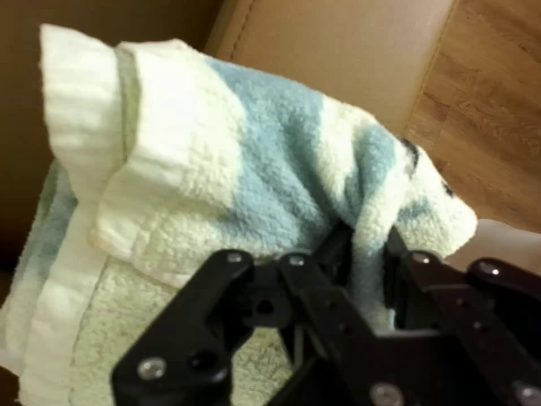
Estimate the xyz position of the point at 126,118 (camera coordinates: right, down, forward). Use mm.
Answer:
(-47, -27, 136)

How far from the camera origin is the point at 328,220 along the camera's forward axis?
0.496ft

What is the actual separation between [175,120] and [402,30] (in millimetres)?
129

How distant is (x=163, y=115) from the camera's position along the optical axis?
0.135 m

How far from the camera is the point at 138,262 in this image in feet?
0.455

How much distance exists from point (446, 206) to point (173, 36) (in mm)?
312

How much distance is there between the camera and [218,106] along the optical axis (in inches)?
5.63

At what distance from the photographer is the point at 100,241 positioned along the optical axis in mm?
138

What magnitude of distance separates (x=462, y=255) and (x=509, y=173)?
0.901 feet

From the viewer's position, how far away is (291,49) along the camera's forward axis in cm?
18.5

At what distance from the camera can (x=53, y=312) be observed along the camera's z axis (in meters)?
0.137

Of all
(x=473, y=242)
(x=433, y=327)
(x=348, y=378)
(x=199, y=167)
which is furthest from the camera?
(x=473, y=242)

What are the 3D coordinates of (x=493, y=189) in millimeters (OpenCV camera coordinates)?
(584, -35, 1058)

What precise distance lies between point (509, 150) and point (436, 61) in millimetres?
314

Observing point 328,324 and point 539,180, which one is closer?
point 328,324

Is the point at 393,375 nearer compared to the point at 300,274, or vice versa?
the point at 393,375

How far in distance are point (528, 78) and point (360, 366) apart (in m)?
1.241

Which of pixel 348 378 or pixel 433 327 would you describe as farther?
pixel 433 327

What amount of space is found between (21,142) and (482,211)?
3.387ft

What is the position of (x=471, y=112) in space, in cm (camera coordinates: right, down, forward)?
(50.6, -22.8, 102.2)

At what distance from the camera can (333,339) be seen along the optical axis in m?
0.085

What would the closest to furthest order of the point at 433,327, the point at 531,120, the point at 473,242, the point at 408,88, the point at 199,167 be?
the point at 433,327, the point at 199,167, the point at 408,88, the point at 473,242, the point at 531,120

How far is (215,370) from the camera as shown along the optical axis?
0.278 ft
